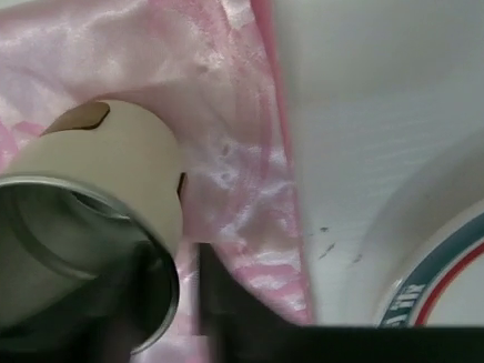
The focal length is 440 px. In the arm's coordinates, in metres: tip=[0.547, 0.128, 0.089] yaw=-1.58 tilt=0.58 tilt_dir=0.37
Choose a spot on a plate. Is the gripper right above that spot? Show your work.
Plate: at (471, 276)
Going straight down, the gripper lands at: (171, 252)
Error right in the image ≈ 0.120 m
Error up in the image ≈ -0.032 m
Image right, in the arm's axes = (cos(yaw), sin(yaw)) = (cos(-1.58), sin(-1.58)) = (-0.009, -1.000)
Image up, in the arm's axes = (-sin(yaw), cos(yaw)) = (1.000, -0.009)
Move = error right × image right + error up × image up = 0.120 × (-0.009, -1.000) + (-0.032) × (1.000, -0.009) = (-0.033, -0.120) m
Goal = tip + move = (0.547, 0.128) + (-0.033, -0.120) = (0.514, 0.008) m
Length of the move = √((-0.033)² + (-0.120)²) = 0.124 m
Lined up (within 0.02 m)? 0.124 ≥ 0.02, so no
